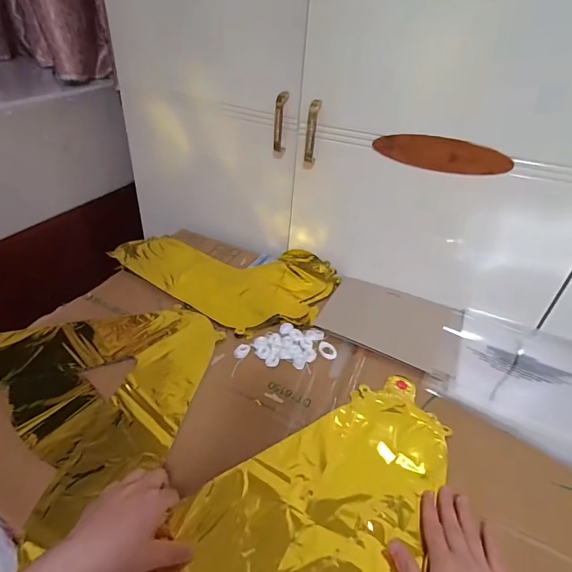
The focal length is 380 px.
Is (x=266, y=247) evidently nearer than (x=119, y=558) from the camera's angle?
No

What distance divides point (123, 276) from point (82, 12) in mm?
717

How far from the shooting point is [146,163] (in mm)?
903

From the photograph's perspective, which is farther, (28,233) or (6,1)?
(6,1)

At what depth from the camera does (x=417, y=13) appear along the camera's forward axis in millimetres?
611

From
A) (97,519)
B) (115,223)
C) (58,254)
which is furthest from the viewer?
(115,223)

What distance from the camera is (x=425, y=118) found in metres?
0.668

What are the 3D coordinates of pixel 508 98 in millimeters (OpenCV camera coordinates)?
(350, -297, 603)

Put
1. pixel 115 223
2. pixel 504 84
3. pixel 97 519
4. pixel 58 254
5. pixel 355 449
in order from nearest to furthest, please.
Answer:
pixel 97 519 → pixel 355 449 → pixel 504 84 → pixel 58 254 → pixel 115 223

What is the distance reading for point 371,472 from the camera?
474 mm

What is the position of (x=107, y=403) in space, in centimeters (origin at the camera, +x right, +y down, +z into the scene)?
(-23.6, 15.3, 50.2)

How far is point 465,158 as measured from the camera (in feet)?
1.846

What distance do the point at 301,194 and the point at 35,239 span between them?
649 mm

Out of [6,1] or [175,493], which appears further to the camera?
[6,1]

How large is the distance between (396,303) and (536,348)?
0.825ft

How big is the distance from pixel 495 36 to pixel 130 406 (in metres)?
0.769

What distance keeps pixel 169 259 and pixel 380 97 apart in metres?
0.497

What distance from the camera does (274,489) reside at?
446 mm

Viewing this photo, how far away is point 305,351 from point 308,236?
0.805 feet

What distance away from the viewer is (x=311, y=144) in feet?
2.052

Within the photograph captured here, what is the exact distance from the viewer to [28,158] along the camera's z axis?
2.855 ft

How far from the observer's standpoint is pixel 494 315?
0.706 meters

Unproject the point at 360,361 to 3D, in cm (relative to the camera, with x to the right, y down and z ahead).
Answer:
(11.3, 11.3, 60.5)
